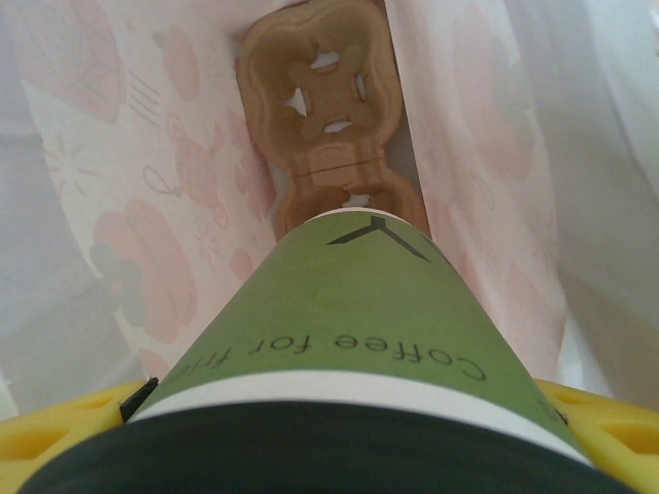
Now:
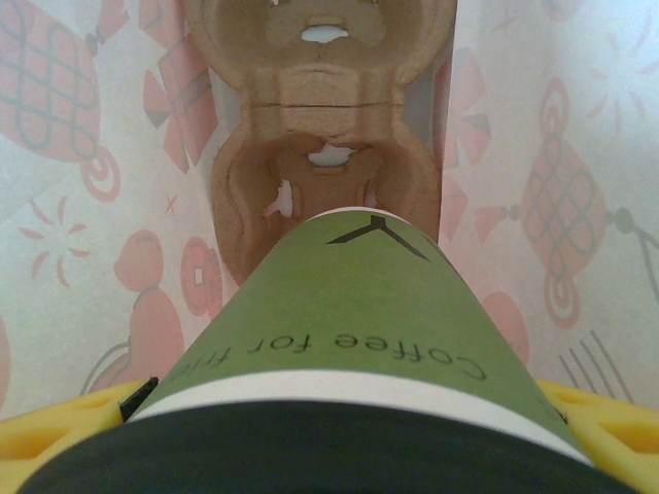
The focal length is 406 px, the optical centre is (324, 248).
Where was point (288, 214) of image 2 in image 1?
hidden
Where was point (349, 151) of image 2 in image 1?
[368, 197]
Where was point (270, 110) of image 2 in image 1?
[306, 178]
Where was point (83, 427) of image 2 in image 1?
on the gripper
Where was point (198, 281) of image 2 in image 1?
hidden
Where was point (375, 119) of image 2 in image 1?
[371, 169]
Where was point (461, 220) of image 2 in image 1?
[434, 217]
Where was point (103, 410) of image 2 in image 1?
on the gripper
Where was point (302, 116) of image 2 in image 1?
[325, 176]
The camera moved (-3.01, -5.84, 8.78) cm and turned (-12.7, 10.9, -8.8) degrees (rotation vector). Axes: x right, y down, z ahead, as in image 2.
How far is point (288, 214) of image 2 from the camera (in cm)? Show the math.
In image 1: hidden, so can't triangulate
Estimated depth ≈ 24.3 cm
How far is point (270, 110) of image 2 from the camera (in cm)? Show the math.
In image 1: (306, 178)
Lens distortion: small
With the camera's turn undone = (306, 178) rotated by (12.7, -10.9, 8.8) degrees = (243, 68)
Parallax in y = 68 - 110 = -42 px
Pixels from centre = 68 - 248 = -180 px
Depth = (focal length * move down - pixels from centre * move ahead) / parallax = (406 * (-5.84) - (-180) * 8.78) / (-42) = (-2371.04 - (-1580.4)) / (-42) = -790.64 / (-42) = 18.8 cm
